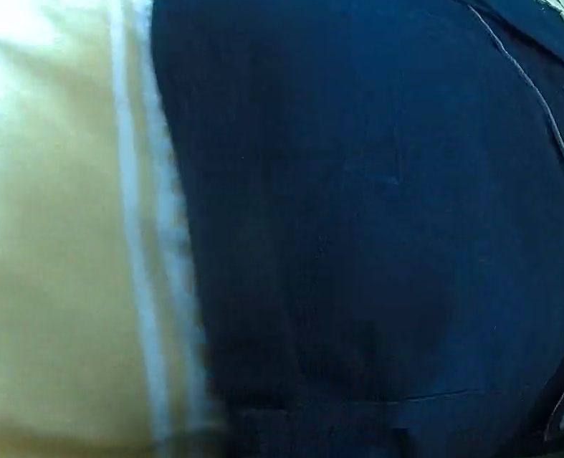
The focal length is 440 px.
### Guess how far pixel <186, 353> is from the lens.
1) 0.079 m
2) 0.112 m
2

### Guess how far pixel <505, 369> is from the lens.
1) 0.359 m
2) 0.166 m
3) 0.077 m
2

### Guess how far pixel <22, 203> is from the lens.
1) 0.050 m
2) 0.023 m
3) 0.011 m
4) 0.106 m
4

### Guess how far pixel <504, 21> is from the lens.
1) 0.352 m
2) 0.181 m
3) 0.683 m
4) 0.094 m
1

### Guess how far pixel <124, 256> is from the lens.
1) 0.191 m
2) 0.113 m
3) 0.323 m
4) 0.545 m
2

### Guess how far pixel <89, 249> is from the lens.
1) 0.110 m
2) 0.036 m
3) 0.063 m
1

